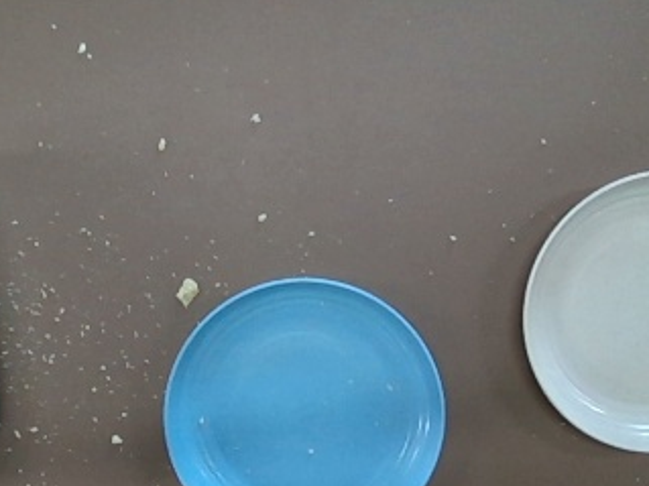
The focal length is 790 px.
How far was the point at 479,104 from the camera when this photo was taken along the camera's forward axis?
1.876 feet

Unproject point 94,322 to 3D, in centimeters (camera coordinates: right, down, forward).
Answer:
(-16.7, 5.7, 56.0)

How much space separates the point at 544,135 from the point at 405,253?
12.6cm

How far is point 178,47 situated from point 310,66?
0.093m

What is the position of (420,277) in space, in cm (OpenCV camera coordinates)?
(6.8, 2.6, 57.0)

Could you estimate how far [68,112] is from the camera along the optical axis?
1.837ft

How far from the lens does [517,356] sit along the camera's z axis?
571mm

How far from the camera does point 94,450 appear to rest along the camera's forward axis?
559 mm

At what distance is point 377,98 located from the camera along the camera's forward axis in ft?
1.868

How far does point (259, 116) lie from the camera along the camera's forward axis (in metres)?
0.566

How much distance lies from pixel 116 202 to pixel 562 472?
0.378m

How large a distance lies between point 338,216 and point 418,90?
0.103m

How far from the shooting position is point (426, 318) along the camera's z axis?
56.9cm

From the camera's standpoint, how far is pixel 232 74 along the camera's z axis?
0.565 meters

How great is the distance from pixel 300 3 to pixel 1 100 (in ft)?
0.723

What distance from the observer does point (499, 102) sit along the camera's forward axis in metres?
0.572

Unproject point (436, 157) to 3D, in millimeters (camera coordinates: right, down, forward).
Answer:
(78, -59, 570)

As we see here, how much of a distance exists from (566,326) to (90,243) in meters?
0.344
